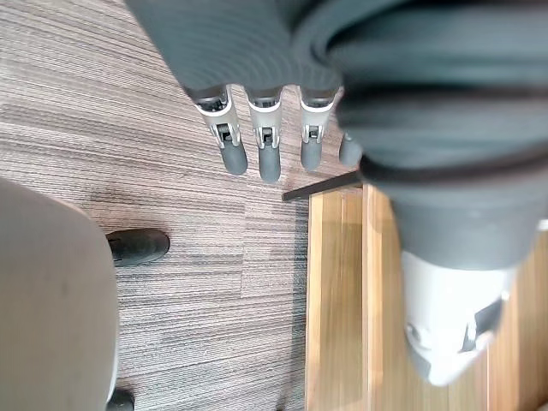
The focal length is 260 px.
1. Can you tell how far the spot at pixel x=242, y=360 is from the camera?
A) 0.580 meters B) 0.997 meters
A
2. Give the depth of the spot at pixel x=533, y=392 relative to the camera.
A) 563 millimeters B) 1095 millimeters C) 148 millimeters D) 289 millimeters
D
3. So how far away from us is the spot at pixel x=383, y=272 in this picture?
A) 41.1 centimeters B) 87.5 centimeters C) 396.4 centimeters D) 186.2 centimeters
A
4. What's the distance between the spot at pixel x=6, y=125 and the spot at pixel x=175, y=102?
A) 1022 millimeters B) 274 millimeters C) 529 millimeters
B
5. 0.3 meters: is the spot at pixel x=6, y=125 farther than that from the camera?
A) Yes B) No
A
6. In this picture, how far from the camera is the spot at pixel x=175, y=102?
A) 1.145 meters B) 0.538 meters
B
